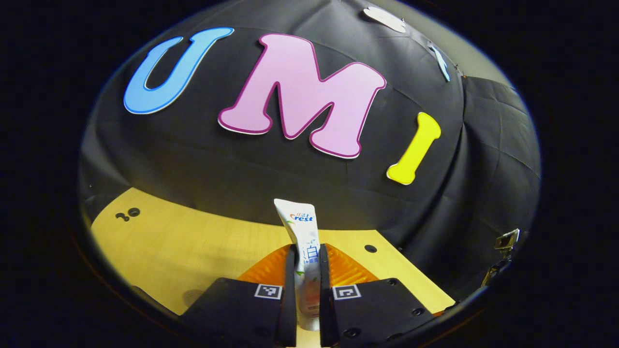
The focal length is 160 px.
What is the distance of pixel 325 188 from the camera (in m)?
0.438

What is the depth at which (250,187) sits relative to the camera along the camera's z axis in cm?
38.7

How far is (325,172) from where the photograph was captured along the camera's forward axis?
415mm

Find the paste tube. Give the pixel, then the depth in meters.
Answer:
[302,241], 0.124 meters

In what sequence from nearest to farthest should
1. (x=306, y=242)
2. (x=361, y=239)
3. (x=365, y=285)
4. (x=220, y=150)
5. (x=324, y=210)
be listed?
1. (x=365, y=285)
2. (x=306, y=242)
3. (x=220, y=150)
4. (x=324, y=210)
5. (x=361, y=239)

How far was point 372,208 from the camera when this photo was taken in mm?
534

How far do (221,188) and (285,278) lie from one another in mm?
367

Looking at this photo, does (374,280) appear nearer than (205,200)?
Yes

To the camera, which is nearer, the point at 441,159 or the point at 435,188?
the point at 441,159

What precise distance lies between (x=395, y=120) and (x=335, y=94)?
0.703 feet

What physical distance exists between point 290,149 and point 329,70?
0.805 feet

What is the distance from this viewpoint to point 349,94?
0.325 m

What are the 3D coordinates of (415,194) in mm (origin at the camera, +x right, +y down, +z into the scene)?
(475, 80, 574)

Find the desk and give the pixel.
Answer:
(183,241)

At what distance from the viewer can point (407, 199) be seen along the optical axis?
0.575 metres

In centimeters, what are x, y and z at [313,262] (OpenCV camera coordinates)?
(0.3, 8.1, 11.4)

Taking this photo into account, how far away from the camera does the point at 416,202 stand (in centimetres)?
60.9

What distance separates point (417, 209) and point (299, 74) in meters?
0.820

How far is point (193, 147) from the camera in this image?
11.21 inches
